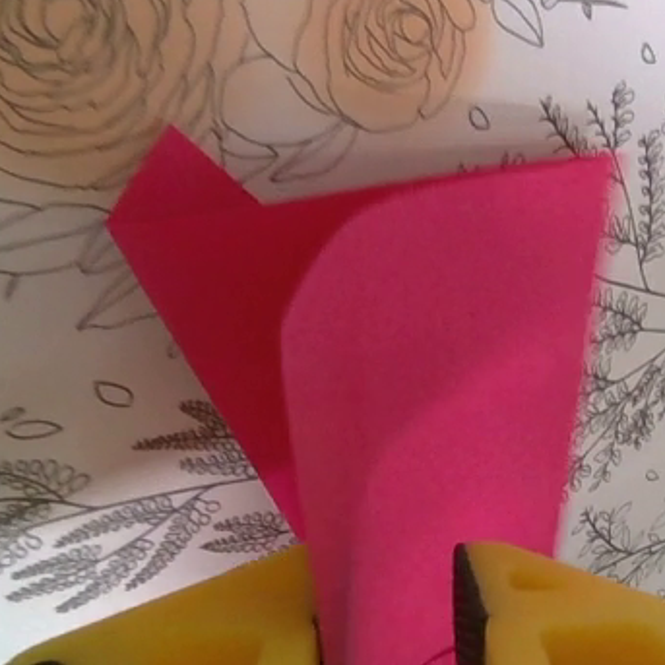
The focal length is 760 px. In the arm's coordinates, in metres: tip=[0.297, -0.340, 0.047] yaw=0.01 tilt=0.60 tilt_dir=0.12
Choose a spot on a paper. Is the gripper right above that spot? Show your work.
Paper: at (421, 355)
Going straight down, the gripper lands at: (306, 475)
Error right in the picture ≈ 0.019 m
Error up in the picture ≈ 0.016 m
Picture right, in the arm's axes = (cos(yaw), sin(yaw)) = (cos(0.01), sin(0.01)) = (1.000, 0.010)
Picture up, in the arm's axes = (-sin(yaw), cos(yaw)) = (-0.010, 1.000)
Move = error right * picture right + error up * picture up = 0.019 * (1.000, 0.010) + 0.016 * (-0.010, 1.000) = (0.019, 0.016) m
Goal = tip + move = (0.297, -0.340) + (0.019, 0.016) = (0.316, -0.324) m
Distance to move = sqrt(0.019^2 + 0.016^2) = 0.025 m
Lined up (within 0.02 m)? 0.025 >= 0.02, so no
